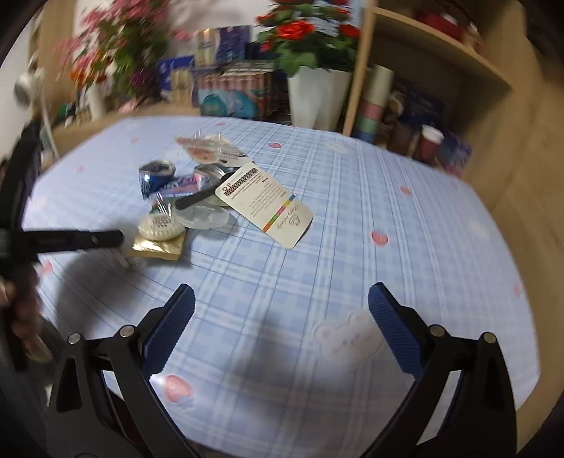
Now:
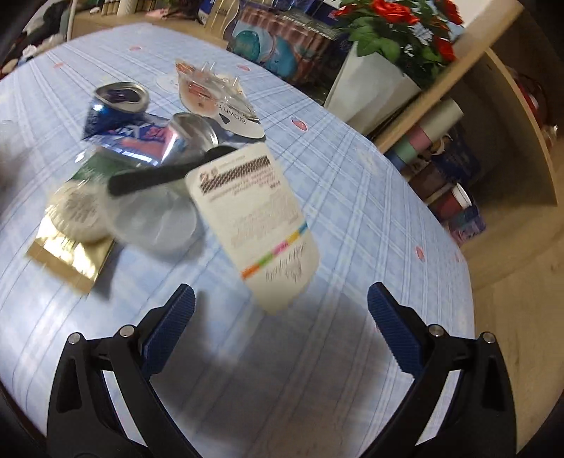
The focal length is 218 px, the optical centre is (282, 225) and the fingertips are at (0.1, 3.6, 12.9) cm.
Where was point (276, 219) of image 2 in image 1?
[272, 196]
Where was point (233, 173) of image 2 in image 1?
[239, 182]
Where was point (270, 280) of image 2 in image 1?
[281, 228]
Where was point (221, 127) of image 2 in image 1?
[224, 166]
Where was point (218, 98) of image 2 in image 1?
[213, 151]
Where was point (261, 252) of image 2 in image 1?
[270, 215]
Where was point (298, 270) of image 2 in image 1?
[297, 219]
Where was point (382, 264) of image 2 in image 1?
[367, 205]
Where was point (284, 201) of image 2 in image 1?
[274, 187]
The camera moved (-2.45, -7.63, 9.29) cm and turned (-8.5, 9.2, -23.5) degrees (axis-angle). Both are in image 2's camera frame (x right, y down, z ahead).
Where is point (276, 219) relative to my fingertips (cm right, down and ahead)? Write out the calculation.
In image 1: (272, 196)
Lens distortion: small
With the camera's turn undone = (272, 196) rotated by (8.5, -9.2, 23.5) degrees = (256, 153)
Shift in y = 153 - 219 = -66 px
Pixels from centre = 153 - 225 = -72 px
Depth = (focal length * move down - pixels from centre * move ahead) / shift = (218 * (-7.63) - (-72) * 9.29) / (-66) = (-1663.34 - (-668.88)) / (-66) = -994.46 / (-66) = 15.1 cm
Right of the camera = (x - centre x) * depth / focal length = (276 - 282) * 15.1 / 218 = -0.4 cm
Down from the camera = (y - centre y) * depth / focal length = (219 - 225) * 15.1 / 218 = -0.4 cm
Offset = (right, down, depth) - fingertips = (-0.4, -0.4, 15.1) - (0.1, 3.6, 12.9) = (-0.5, -4.0, 2.2) cm
Between the fingers? no
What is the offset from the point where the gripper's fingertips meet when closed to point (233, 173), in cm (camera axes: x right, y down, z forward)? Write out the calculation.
In image 1: (239, 182)
Lens distortion: small
With the camera's turn undone = (239, 182) rotated by (8.5, -9.2, 23.5) degrees = (229, 123)
Shift in y = 123 - 173 = -50 px
Pixels from centre = 123 - 225 = -102 px
Depth = (focal length * move down - pixels from centre * move ahead) / shift = (218 * (-7.63) - (-102) * 9.29) / (-50) = (-1663.34 - (-947.58)) / (-50) = -715.76 / (-50) = 14.3 cm
Right of the camera: about -3.3 cm
Down from the camera: about -3.6 cm
Offset = (right, down, depth) - fingertips = (-3.3, -3.6, 14.3) - (0.1, 3.6, 12.9) = (-3.4, -7.2, 1.4) cm
Between the fingers? no
